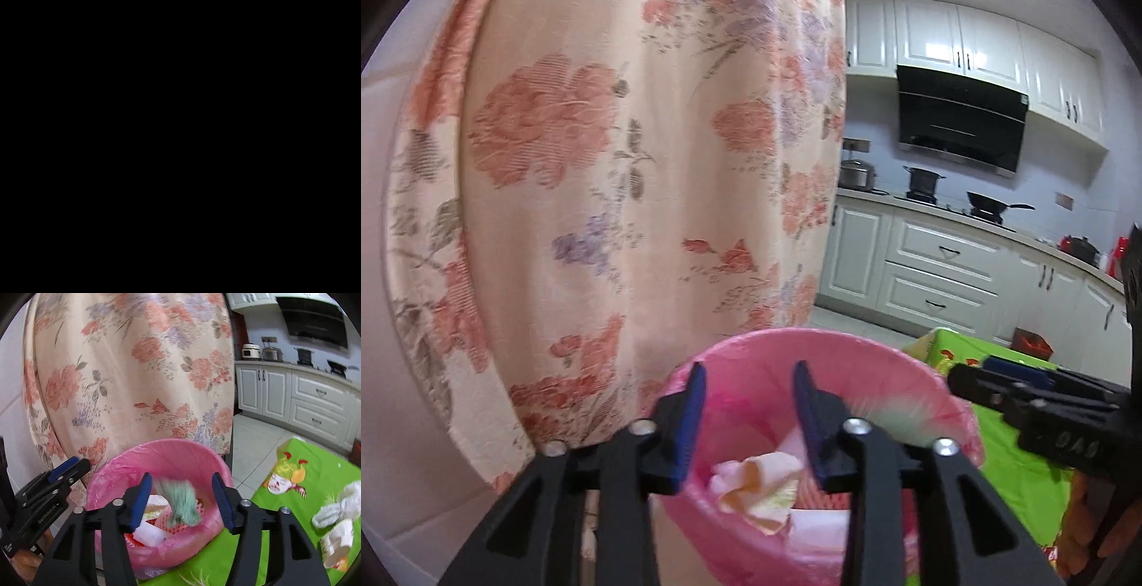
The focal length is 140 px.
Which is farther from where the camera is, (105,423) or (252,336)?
(252,336)

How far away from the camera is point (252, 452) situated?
1.211 metres

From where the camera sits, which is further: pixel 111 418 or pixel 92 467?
pixel 111 418

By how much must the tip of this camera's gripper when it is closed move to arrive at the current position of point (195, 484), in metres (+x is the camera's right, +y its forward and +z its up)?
(0.031, 0.167, -0.058)

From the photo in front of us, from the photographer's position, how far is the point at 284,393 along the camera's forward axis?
115.7 centimetres

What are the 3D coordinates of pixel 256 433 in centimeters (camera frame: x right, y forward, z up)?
(87.0, 144.6, 9.8)

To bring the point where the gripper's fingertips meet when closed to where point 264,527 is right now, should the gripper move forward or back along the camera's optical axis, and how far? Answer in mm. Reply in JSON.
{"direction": "back", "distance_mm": 67}

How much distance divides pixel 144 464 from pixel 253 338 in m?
2.353

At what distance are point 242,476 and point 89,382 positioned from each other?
111.4 cm

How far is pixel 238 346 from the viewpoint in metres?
1.641

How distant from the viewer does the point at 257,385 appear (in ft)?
4.643

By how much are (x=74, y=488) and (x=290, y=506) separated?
0.480 metres

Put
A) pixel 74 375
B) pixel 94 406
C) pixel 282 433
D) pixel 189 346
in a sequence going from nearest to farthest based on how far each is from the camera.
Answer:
pixel 74 375 < pixel 94 406 < pixel 189 346 < pixel 282 433

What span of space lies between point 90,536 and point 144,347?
1.181 feet

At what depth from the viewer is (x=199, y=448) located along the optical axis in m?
0.257

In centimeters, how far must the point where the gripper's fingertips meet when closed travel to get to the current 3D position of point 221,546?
13.4

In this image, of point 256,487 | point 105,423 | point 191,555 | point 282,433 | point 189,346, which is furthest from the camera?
point 282,433

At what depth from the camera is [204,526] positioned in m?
0.123

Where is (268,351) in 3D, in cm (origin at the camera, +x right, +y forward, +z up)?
(108.5, 119.5, 111.9)

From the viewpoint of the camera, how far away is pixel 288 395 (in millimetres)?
1125

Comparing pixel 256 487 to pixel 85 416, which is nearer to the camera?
pixel 85 416

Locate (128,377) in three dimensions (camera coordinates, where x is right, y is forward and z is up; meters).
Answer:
(-0.134, 0.306, 0.164)

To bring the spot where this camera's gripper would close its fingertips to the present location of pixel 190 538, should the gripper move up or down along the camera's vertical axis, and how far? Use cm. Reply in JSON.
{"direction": "down", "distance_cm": 6.1}

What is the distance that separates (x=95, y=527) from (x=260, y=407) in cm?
187.3

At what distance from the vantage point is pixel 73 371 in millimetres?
198

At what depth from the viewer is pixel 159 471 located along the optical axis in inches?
12.61

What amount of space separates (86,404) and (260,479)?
1146 mm
